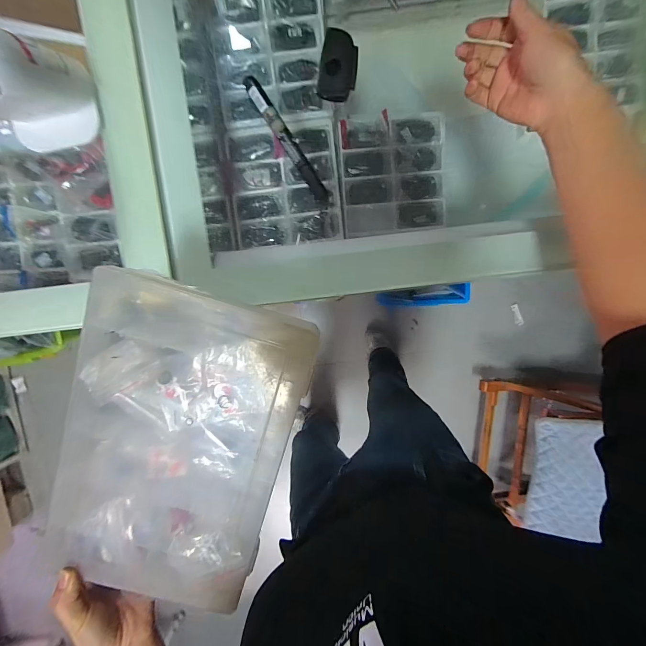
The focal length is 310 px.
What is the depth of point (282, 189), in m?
0.486
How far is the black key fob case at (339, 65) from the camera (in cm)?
31.9
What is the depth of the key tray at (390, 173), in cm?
52.8
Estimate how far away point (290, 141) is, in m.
0.324
